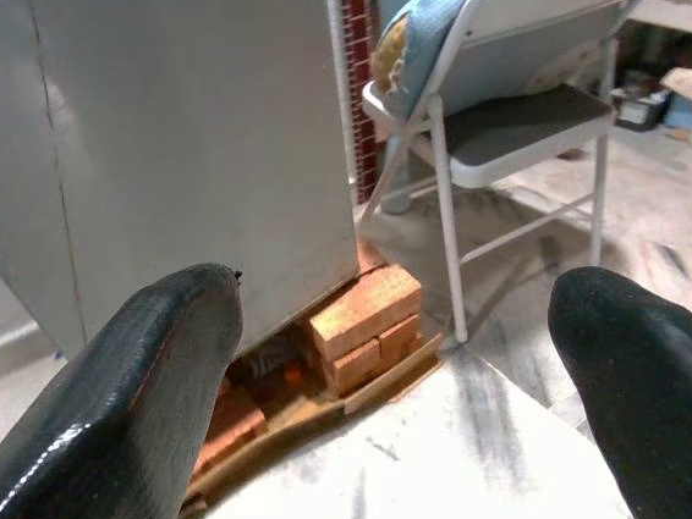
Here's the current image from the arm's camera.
the spot at pixel <268, 410> depth estimate	0.946 metres
closest between the spot at pixel <659, 246> and the spot at pixel <324, 386>	the spot at pixel <324, 386>
the spot at pixel <599, 508> observed depth	0.768 metres
distance camera to the spot at pixel <322, 312>	0.871 metres
sensor-to-spot at pixel <493, 88> distance	0.875 metres
the spot at pixel <468, 294> camera depth	1.112 metres
